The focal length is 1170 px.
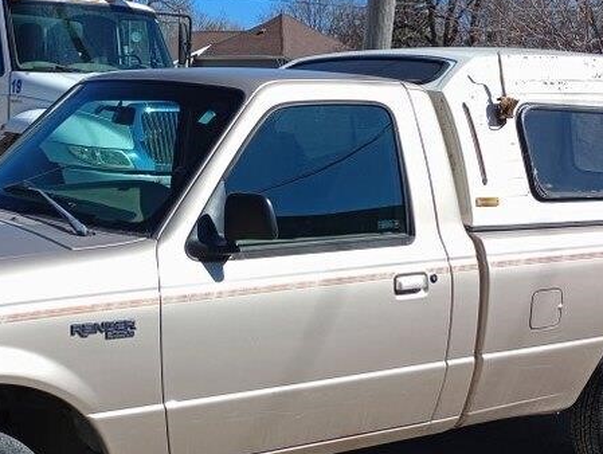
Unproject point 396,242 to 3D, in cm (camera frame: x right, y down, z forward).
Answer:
(38, 6, 469)

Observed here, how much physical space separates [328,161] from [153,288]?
1012 millimetres

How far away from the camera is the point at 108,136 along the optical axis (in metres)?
4.78

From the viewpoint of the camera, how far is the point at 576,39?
1413 cm

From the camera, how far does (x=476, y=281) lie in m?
4.88

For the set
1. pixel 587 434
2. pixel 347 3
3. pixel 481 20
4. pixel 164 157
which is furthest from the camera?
pixel 347 3

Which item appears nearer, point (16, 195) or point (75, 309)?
point (75, 309)

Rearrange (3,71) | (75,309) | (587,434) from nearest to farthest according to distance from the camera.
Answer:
(75,309)
(587,434)
(3,71)

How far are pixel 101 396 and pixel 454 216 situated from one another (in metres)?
1.78

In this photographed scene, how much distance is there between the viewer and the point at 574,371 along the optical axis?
5.44 meters

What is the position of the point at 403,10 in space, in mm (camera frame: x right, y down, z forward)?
(4162, -8900, 49267)

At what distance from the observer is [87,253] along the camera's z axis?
390 centimetres

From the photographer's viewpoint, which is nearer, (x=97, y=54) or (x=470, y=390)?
(x=470, y=390)

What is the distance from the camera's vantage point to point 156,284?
13.0ft

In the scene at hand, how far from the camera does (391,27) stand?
11.5m

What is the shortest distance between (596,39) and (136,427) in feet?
36.8

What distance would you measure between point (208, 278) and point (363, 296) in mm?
701

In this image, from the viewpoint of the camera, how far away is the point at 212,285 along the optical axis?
4113 millimetres

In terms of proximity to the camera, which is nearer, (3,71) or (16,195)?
(16,195)

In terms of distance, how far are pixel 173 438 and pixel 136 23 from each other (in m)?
8.80

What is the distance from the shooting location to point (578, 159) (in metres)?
5.56

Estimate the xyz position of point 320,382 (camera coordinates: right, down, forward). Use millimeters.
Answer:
(71, 591, 4430)

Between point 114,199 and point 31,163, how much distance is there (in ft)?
2.05
